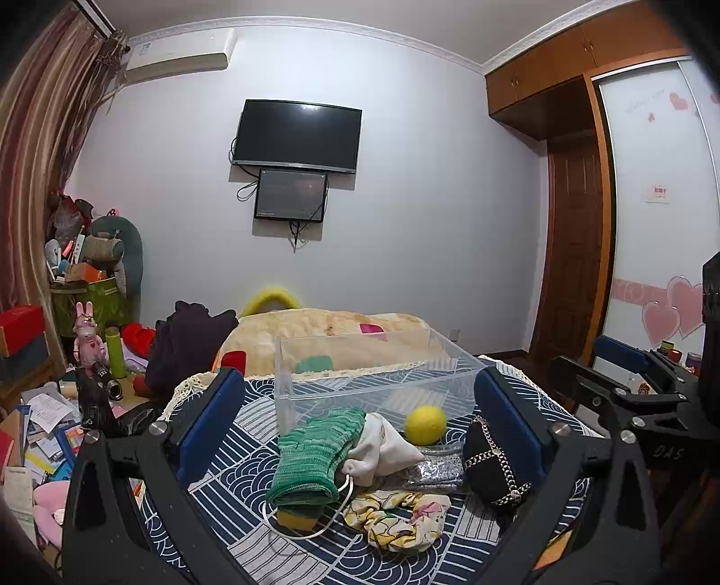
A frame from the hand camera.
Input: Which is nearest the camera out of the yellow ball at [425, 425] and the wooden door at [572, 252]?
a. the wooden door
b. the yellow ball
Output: b
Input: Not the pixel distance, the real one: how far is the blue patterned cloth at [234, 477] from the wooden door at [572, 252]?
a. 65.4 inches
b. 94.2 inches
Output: b
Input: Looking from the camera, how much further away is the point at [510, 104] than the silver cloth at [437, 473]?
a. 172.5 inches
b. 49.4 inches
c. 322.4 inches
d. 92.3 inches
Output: b
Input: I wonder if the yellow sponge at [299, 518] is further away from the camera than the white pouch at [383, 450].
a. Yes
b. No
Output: b
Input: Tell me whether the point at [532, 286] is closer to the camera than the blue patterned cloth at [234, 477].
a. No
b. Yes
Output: a
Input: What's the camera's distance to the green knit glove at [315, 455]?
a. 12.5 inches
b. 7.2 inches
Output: b
